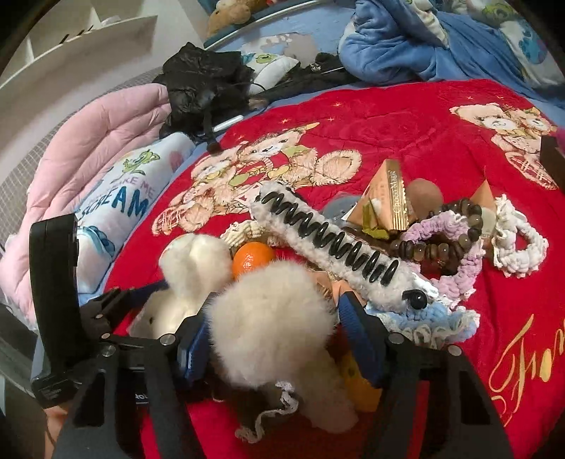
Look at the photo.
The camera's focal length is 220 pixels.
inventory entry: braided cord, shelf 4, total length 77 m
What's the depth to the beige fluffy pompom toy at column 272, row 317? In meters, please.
0.094 m
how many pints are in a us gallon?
there are 8 pints in a us gallon.
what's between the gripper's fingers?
a fluffy cream-coloured plush thing
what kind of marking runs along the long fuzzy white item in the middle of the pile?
it has a row of black coil-like stripes along it.
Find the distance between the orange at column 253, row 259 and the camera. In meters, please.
0.151 m
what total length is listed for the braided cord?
77 m
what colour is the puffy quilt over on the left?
it's pale pink.
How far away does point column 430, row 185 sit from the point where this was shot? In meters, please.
0.139 m
